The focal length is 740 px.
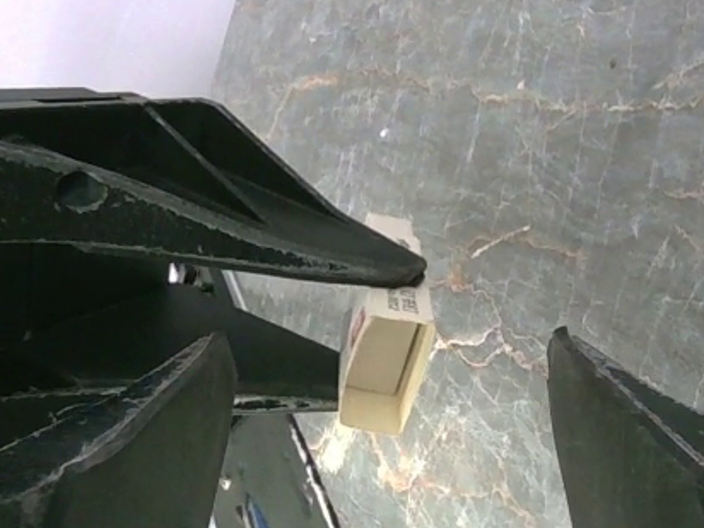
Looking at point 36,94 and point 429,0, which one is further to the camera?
point 429,0

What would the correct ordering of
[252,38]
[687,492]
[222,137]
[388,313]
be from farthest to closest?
[252,38] → [222,137] → [388,313] → [687,492]

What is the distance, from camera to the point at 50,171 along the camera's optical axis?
0.15 metres

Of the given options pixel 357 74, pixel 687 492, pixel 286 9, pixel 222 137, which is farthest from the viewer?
pixel 286 9

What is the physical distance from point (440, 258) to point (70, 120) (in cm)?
16.7

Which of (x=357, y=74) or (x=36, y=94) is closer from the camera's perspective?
(x=36, y=94)

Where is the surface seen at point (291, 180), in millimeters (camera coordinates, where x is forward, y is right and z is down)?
(196, -16, -22)

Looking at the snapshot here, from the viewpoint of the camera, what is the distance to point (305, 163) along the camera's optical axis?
17.78 inches

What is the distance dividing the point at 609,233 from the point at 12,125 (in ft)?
0.53

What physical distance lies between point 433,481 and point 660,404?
189 mm

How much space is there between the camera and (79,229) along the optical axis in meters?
0.15

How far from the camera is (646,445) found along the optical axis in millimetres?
88

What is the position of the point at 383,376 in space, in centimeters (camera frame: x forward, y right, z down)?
(16.9, 0.8, 2.6)

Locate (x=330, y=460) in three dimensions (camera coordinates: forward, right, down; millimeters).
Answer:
(362, -10, 96)

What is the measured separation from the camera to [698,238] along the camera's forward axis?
7.51 inches

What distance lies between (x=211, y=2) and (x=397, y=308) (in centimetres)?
65.3

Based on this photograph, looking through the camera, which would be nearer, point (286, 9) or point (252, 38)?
point (286, 9)

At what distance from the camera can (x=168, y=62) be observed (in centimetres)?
75.7

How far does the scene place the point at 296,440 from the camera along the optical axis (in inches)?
15.76

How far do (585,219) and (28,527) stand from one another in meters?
0.20

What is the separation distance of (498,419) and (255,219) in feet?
0.41

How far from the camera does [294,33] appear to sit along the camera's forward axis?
50.7 centimetres

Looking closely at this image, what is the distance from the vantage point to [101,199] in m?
0.15
